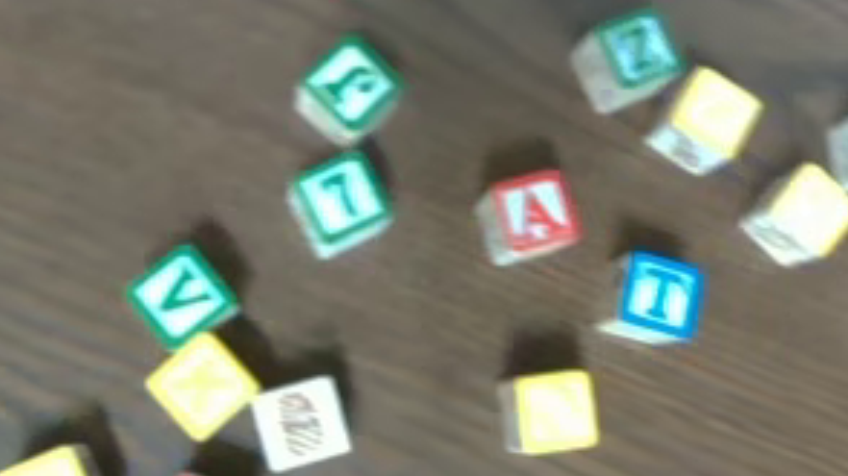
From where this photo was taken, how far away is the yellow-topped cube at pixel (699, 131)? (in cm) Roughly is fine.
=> 39
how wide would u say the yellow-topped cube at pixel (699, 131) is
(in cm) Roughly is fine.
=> 4
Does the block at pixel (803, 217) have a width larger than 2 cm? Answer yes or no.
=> yes
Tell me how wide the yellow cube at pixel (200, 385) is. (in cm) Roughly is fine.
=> 3
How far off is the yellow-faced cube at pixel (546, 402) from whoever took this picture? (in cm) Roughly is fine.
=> 37
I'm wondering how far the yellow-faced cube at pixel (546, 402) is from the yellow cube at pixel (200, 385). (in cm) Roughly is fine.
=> 13
